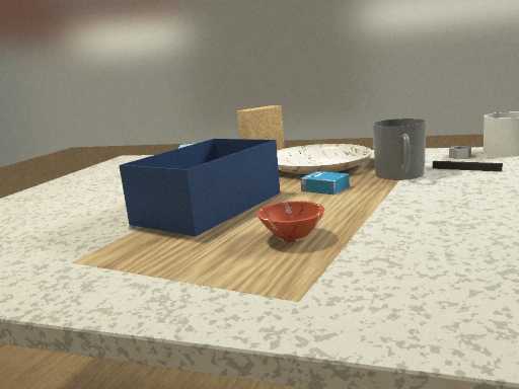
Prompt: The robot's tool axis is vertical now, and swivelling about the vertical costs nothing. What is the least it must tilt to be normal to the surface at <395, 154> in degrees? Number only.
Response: 88

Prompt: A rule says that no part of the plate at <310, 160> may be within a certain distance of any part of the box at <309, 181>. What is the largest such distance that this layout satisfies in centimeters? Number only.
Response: 2.7

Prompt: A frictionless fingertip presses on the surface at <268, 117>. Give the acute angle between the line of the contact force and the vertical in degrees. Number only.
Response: 90

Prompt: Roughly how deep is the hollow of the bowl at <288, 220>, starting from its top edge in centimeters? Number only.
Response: 3.2

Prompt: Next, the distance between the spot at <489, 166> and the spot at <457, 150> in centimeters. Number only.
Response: 11.5

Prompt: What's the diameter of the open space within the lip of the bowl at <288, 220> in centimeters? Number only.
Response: 8.0

